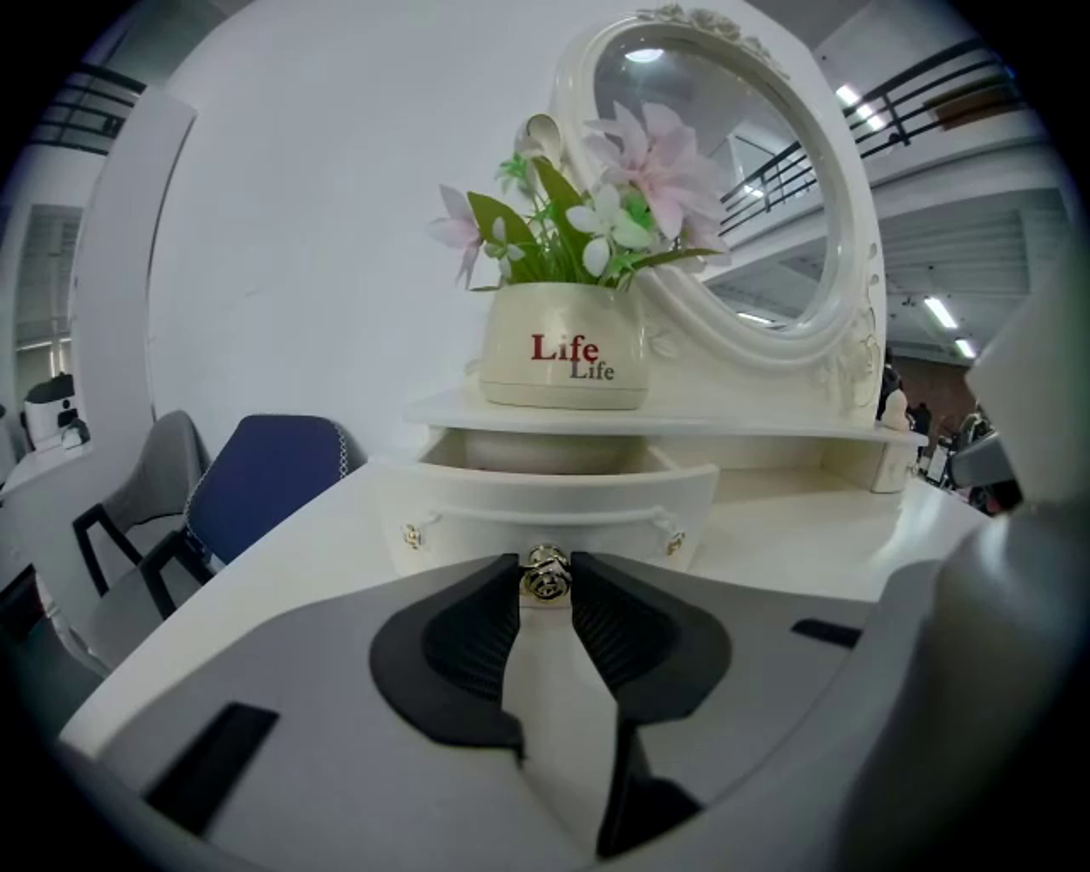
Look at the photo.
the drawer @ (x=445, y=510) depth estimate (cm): 10.4
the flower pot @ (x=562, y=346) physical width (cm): 10.1
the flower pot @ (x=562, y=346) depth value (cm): 14.2
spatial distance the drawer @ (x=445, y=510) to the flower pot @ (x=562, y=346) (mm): 105
